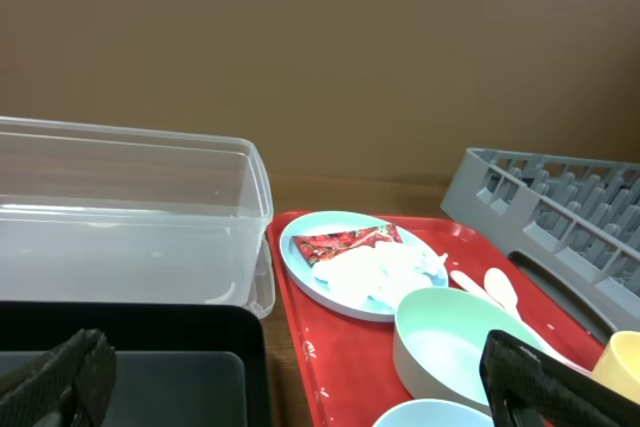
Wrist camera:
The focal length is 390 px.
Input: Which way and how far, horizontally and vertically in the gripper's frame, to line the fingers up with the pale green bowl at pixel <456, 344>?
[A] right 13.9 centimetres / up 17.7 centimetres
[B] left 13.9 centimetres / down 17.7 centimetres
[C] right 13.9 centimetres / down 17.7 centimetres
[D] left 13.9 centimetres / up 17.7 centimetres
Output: [C]
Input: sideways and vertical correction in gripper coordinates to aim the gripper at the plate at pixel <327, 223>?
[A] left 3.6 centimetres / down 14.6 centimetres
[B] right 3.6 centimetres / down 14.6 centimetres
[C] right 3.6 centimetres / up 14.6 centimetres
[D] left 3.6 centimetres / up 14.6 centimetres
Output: [B]
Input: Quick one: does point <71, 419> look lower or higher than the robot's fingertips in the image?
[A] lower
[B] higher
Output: [A]
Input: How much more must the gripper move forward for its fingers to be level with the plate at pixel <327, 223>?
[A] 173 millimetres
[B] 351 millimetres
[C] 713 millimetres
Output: [B]
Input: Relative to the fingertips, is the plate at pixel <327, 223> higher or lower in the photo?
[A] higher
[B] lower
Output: [A]
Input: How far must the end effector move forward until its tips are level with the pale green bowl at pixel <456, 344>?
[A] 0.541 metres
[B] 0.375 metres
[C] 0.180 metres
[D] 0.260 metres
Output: [C]
